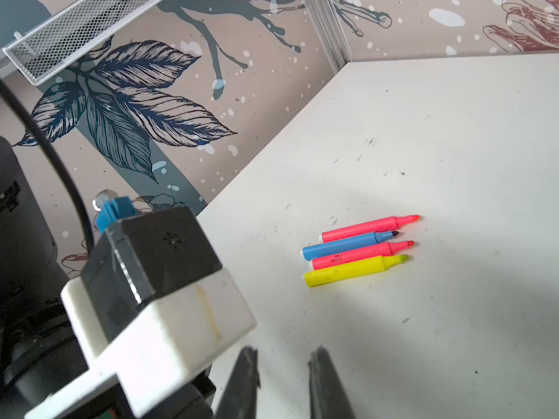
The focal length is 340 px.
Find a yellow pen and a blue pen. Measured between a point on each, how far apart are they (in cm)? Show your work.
Yellow pen: pixel (371, 266), depth ≈ 37.5 cm
Blue pen: pixel (337, 246), depth ≈ 41.3 cm
Gap across the image ≈ 3.4 cm
Depth gap = 41.3 - 37.5 = 3.8 cm
Straight-line distance = sqrt(gap across the image^2 + depth gap^2) = sqrt(3.4^2 + 3.8^2) = 5.1 cm
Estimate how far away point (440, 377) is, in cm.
28.2
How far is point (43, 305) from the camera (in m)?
0.170
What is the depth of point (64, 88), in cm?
55.5
